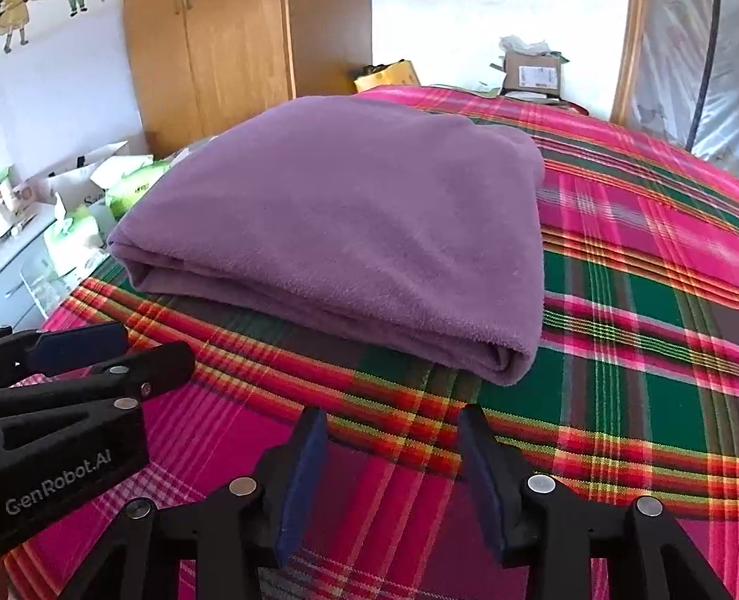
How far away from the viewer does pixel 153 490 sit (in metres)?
0.11

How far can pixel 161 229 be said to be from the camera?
0.16 m

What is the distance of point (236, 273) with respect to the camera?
139 mm

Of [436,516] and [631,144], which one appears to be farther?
[631,144]

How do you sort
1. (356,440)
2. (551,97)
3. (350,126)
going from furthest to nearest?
(551,97)
(350,126)
(356,440)

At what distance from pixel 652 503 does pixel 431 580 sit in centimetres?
6.7

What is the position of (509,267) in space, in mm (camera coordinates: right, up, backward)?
(51, 12, -128)

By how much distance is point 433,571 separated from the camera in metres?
0.09

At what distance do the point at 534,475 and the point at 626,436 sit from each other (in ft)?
0.23

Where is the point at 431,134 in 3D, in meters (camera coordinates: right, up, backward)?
(0.037, 0.105, -0.213)

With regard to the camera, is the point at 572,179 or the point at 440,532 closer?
the point at 440,532

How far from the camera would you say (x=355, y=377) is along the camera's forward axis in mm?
143

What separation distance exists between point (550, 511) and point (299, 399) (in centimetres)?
9.9

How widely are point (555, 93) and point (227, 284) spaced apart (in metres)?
1.24

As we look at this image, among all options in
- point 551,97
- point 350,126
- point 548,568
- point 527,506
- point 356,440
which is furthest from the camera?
point 551,97

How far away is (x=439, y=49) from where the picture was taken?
3.732 ft

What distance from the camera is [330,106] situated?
9.46 inches

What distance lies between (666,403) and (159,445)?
213 millimetres

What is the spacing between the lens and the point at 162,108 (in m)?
1.12

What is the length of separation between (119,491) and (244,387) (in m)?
0.07

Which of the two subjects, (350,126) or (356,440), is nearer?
(356,440)

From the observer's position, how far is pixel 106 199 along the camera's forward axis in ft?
1.67

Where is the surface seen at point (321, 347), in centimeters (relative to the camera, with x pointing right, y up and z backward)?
(-2.0, -2.0, -15.5)
